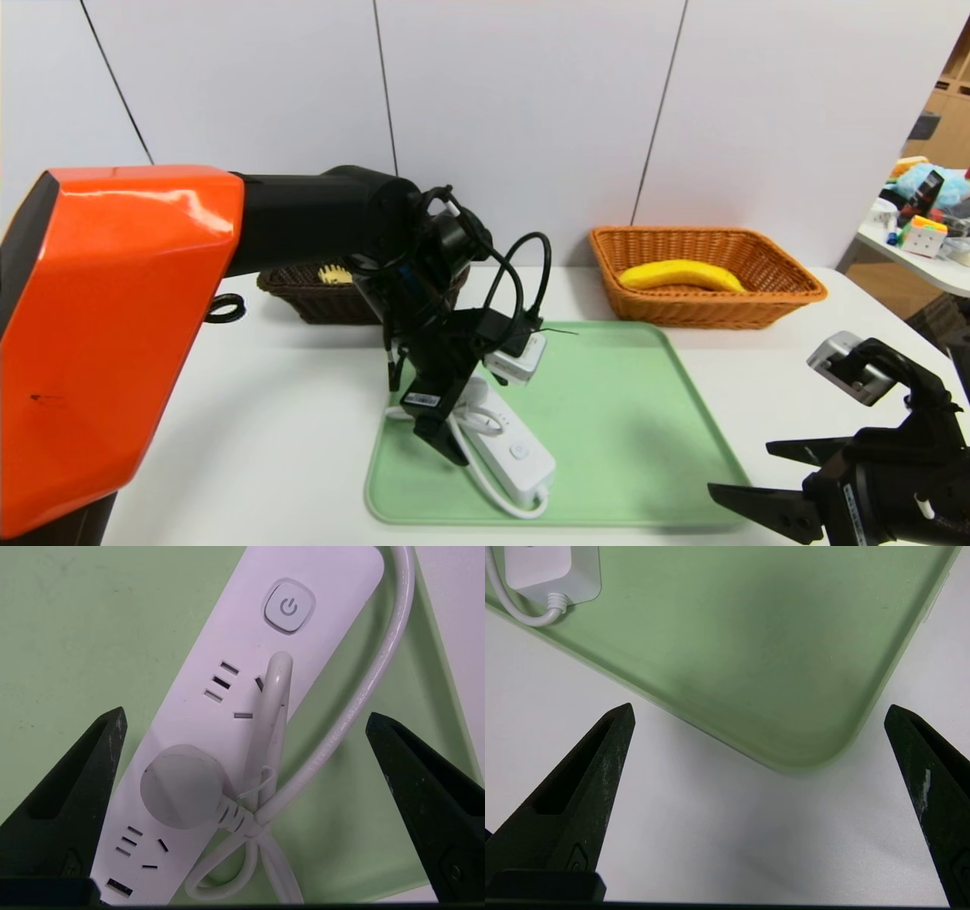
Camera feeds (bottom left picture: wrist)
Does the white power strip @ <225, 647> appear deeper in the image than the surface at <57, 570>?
No

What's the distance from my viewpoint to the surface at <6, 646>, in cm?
The depth is 15.8 cm.

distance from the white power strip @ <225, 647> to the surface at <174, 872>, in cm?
I get 10.4 cm.

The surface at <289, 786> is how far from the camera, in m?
Approximately 0.133 m.

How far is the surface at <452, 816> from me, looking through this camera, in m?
0.080 m or so.

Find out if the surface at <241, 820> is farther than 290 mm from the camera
No

